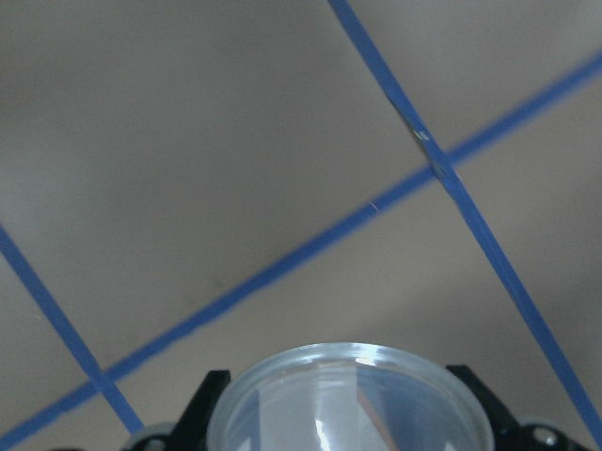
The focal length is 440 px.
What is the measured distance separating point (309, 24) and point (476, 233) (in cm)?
15.5

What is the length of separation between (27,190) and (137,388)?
0.133 metres

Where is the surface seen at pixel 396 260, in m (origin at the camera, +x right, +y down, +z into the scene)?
(0.056, 0.020, 0.259)

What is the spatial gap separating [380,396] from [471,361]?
0.138 m

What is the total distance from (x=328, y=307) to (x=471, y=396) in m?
0.135

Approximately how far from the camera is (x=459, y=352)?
0.263 meters

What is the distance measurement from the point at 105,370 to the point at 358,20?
25.2 centimetres

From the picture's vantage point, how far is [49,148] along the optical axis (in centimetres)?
25.0

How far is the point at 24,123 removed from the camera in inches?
9.78

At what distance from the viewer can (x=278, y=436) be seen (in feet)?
0.493

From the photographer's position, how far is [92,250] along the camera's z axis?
0.254 metres

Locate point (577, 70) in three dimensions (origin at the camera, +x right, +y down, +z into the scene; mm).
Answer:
(161, -91, 254)

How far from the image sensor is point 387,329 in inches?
10.29

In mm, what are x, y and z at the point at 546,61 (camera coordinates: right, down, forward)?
(142, -96, 253)

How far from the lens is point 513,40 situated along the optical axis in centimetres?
25.1

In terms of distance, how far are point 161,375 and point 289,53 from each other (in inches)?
8.00

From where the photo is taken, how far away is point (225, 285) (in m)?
0.258

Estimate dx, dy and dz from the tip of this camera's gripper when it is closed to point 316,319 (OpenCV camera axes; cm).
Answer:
(-0.4, -0.3, 9.9)

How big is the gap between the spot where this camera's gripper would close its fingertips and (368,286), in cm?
10.5

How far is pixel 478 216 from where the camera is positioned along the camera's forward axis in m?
0.259

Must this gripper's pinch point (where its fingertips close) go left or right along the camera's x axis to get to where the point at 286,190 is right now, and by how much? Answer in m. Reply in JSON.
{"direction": "left", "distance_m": 0.021}

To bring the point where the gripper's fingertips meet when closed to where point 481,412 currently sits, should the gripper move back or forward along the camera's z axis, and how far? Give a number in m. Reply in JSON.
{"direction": "back", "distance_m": 0.039}
